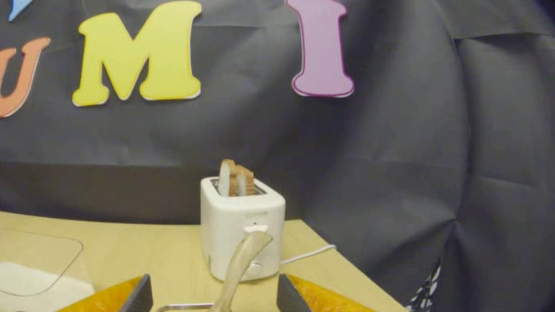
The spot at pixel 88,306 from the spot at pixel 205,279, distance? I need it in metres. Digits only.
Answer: 0.324
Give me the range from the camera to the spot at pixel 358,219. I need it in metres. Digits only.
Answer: 0.638
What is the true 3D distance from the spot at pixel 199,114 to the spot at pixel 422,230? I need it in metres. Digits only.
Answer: 0.644
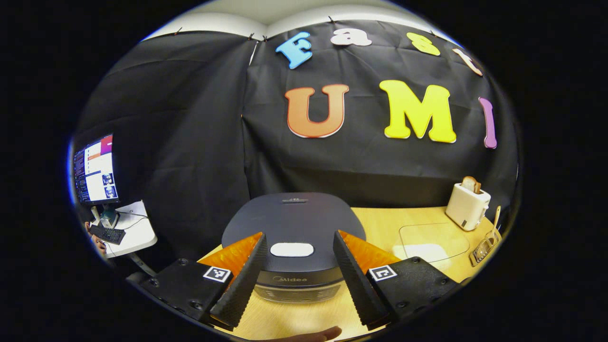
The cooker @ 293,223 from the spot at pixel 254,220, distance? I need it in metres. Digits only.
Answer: 0.063
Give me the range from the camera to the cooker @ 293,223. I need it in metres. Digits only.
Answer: 0.215
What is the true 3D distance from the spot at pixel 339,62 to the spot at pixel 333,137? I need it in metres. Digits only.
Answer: 0.432
